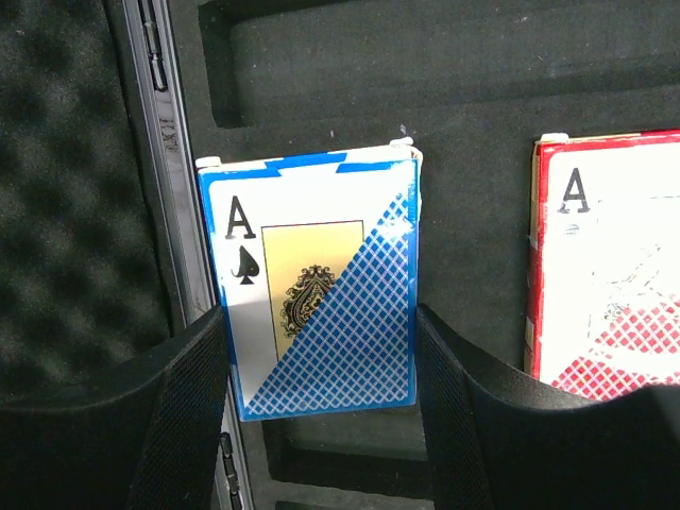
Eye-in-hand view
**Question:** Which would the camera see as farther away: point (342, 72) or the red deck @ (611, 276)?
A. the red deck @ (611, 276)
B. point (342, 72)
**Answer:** B

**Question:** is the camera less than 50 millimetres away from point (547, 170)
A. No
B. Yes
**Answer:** A

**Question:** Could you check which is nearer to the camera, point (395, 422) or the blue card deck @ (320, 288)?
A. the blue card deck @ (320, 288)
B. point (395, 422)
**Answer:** B

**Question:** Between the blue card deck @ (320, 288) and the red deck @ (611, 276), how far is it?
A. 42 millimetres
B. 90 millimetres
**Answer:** B

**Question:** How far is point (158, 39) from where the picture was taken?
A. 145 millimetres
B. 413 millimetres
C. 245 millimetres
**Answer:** A

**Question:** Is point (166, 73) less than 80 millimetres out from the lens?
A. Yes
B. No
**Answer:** B

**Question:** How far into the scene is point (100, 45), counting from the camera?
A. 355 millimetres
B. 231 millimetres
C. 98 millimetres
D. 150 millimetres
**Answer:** D

